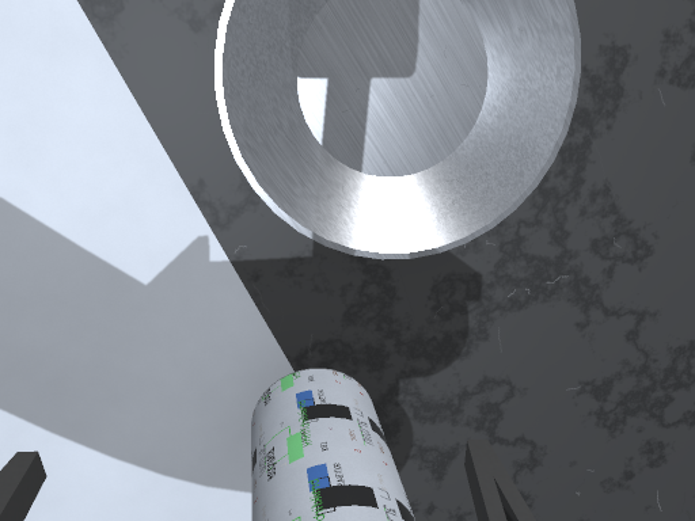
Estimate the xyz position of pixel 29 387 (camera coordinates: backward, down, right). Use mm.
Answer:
(-295, 62, -156)

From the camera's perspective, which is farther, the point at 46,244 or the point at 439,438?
the point at 439,438

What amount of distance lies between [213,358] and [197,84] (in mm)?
134

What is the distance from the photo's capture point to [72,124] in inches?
10.29

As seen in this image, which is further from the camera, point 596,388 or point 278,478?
point 596,388

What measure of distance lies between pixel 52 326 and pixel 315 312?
12.6 cm

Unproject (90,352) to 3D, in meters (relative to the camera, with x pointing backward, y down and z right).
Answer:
(-0.294, 0.045, -0.126)

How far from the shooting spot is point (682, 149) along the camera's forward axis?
0.31m

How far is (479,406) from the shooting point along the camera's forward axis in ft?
1.11

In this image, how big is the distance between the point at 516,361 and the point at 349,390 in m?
0.10

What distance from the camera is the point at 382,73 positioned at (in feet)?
0.89

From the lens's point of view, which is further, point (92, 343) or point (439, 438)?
point (439, 438)

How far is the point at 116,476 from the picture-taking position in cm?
31.8

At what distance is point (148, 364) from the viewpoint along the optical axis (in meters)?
0.30

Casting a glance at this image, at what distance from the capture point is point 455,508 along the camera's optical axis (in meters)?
0.36

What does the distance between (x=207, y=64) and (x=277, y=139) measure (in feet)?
0.14

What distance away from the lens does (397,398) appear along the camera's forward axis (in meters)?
0.33
